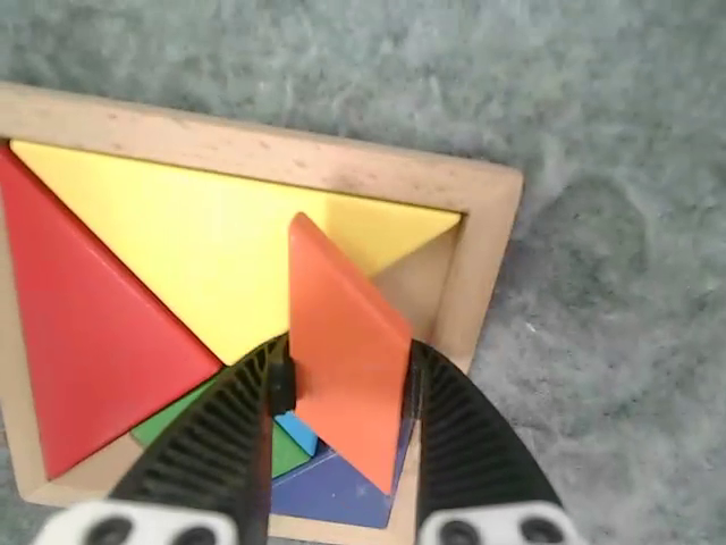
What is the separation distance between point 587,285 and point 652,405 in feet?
0.145

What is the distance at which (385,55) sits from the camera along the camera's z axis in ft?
0.350

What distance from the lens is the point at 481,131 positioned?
4.42 inches

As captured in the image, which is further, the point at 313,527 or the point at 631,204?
the point at 313,527

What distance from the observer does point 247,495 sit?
3.19 inches

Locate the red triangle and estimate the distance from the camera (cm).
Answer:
[79, 342], 12.7 cm

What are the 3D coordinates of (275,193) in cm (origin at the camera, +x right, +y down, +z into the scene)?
(-2.1, -1.7, 11.0)

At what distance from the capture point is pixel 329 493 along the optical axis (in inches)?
5.74

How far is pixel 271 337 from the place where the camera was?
12.5cm

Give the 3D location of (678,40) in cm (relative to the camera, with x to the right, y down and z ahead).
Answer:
(6.2, -4.7, 10.4)

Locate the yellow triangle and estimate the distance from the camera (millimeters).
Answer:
(194, 243), 115 millimeters

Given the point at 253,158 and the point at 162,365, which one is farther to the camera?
the point at 162,365

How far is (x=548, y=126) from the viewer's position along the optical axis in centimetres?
11.2

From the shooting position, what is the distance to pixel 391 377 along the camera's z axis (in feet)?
0.347

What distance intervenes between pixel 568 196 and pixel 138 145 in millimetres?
95

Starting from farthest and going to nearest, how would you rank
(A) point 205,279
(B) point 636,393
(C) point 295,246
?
(B) point 636,393
(A) point 205,279
(C) point 295,246

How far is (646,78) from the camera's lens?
107mm

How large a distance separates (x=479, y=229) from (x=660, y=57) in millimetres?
50

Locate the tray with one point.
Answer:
[482,256]
